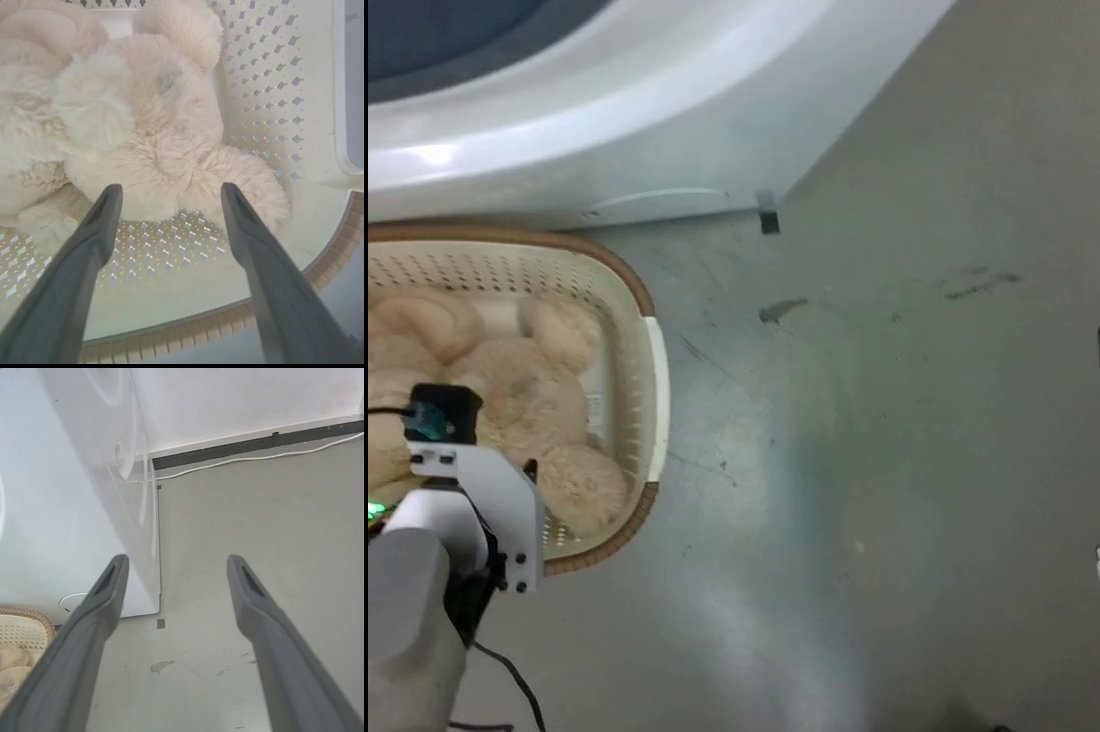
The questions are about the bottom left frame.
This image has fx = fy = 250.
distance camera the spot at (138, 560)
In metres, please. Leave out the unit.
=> 0.375
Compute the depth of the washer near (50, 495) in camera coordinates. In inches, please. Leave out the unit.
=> 9.7
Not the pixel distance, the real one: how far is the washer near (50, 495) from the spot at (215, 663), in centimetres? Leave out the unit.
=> 38.3
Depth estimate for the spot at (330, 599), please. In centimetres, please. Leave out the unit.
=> 49.1
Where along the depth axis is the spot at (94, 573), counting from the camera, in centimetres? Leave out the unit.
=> 36.2
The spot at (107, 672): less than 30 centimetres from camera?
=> No
